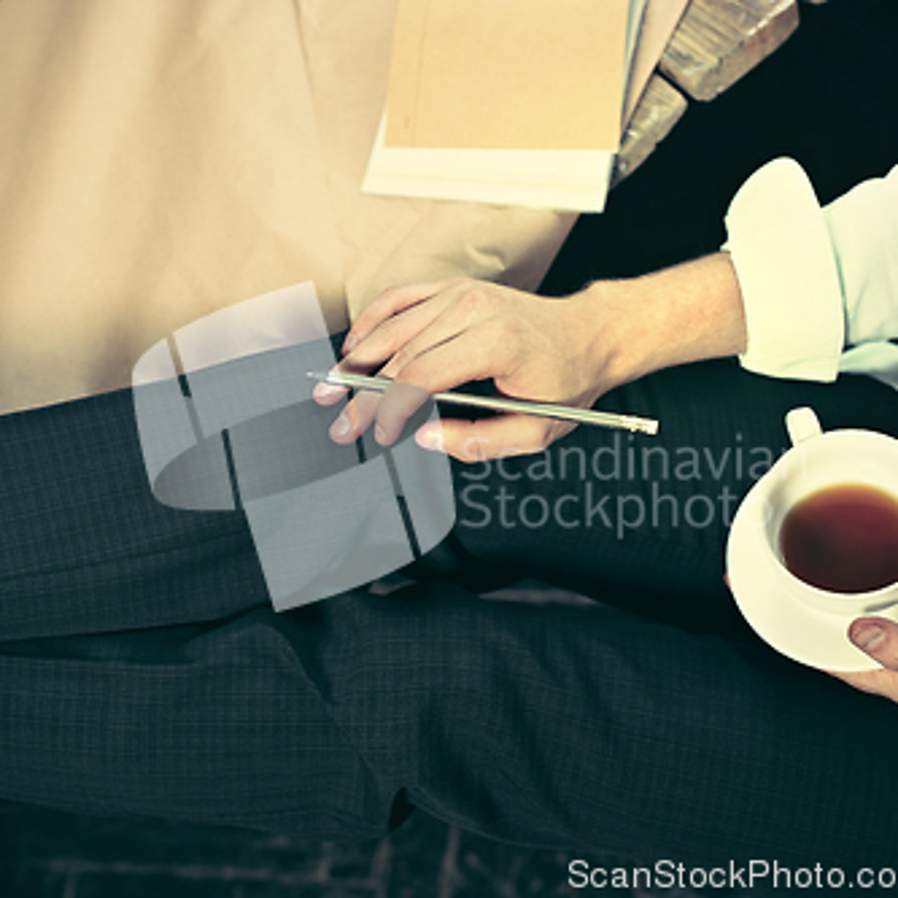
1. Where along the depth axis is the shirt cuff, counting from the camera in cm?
The shirt cuff appears at a camera distance of 53.0 cm.
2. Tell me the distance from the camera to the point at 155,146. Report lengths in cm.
The distance from the camera to the point at 155,146 is 54.6 cm.
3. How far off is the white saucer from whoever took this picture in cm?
The camera depth at the white saucer is 45.2 cm.
